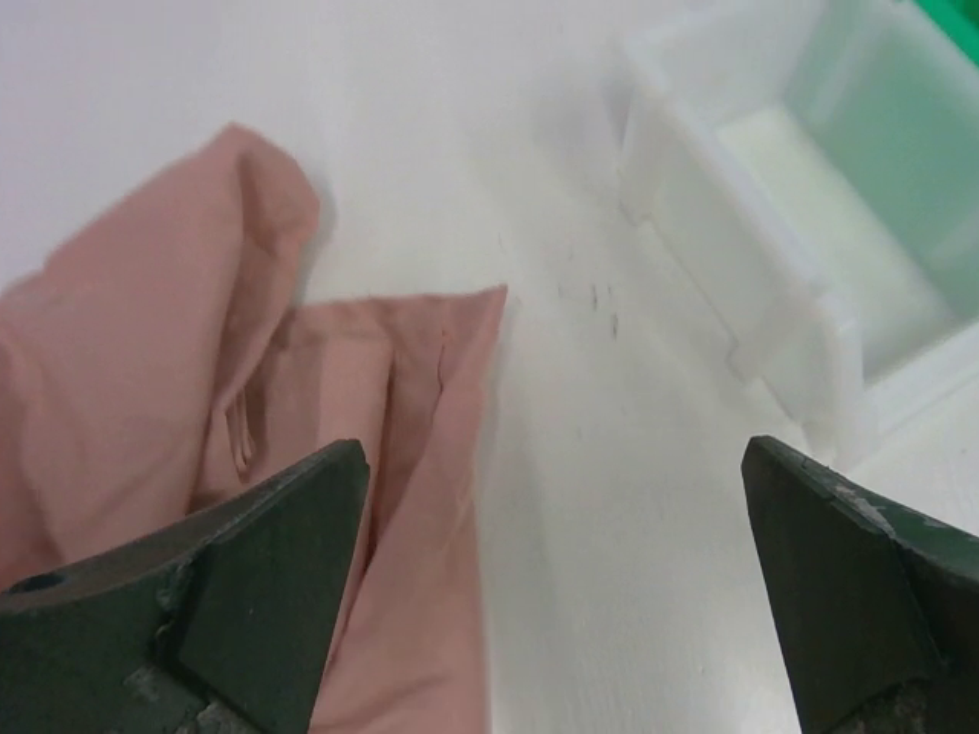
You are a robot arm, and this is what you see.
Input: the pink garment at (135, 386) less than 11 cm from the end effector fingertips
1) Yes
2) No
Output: 2) No
